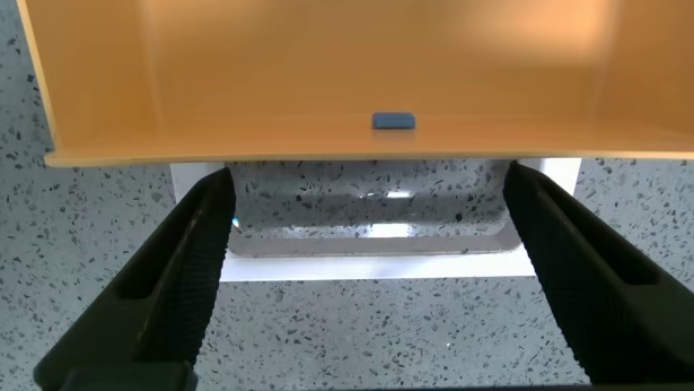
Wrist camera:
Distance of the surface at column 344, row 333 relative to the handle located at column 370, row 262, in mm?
roughly 71 mm

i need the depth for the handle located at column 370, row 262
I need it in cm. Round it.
roughly 14 cm

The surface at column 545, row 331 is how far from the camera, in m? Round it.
roughly 0.20 m

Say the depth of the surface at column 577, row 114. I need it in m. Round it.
roughly 0.16 m

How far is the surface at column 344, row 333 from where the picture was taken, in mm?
roughly 194 mm

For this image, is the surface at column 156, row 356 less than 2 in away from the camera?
no

